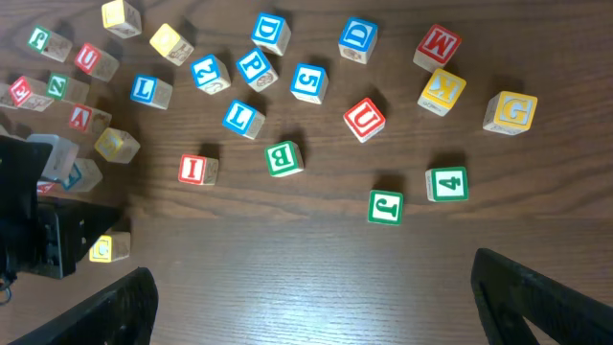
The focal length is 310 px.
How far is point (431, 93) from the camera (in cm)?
28.9
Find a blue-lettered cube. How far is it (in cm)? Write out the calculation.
Position in the image: (358, 37)
Endpoints: (341, 34), (374, 45)
Size in pixels = sqrt((374 - 341)^2 + (45 - 34)^2) = 35 px
True size ≈ 3.5 cm
Distance = focal length * true size / size in pixels = 310 * 3.5 / 35 = 31.0 cm
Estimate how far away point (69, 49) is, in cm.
41.6
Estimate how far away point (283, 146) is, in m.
0.315
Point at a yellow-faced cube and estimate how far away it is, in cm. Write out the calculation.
Position in the image: (445, 85)
Endpoints: (427, 84), (456, 100)
Size in pixels = sqrt((456 - 427)^2 + (100 - 84)^2) = 33 px
True size ≈ 2.9 cm
Distance = focal length * true size / size in pixels = 310 * 2.9 / 33 = 27.2 cm
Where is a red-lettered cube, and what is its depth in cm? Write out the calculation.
Position in the image: (365, 120)
Endpoints: (354, 107), (375, 133)
Size in pixels = sqrt((375 - 354)^2 + (133 - 107)^2) = 33 px
True size ≈ 3.3 cm
Distance = focal length * true size / size in pixels = 310 * 3.3 / 33 = 31.0 cm
